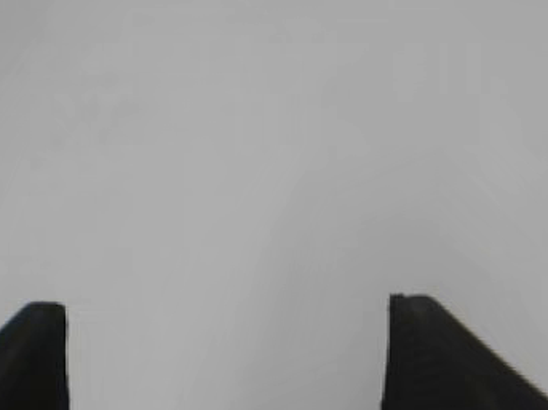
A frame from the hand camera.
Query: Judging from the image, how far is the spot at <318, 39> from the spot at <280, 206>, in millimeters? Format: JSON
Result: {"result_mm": 131}
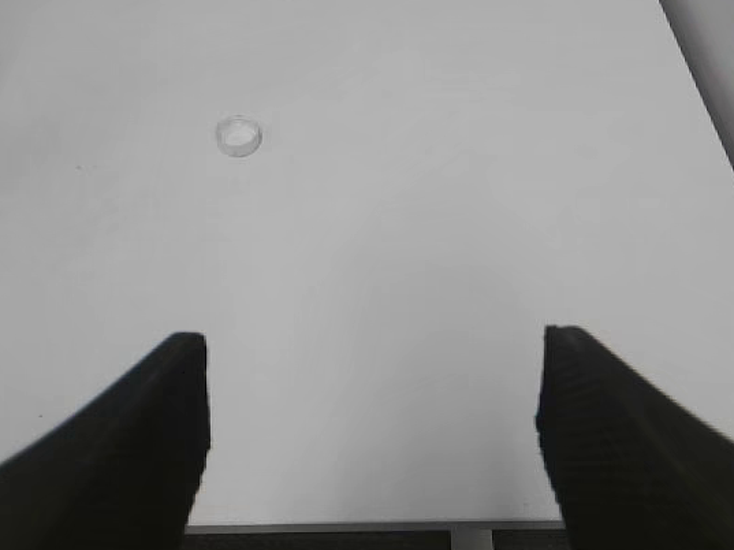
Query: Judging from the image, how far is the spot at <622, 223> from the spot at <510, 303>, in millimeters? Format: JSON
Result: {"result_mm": 98}
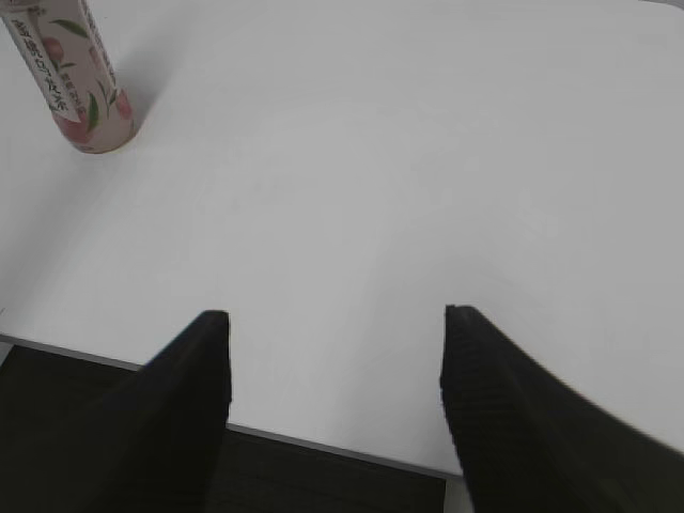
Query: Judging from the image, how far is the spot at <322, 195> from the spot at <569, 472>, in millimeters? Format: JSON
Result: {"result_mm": 395}
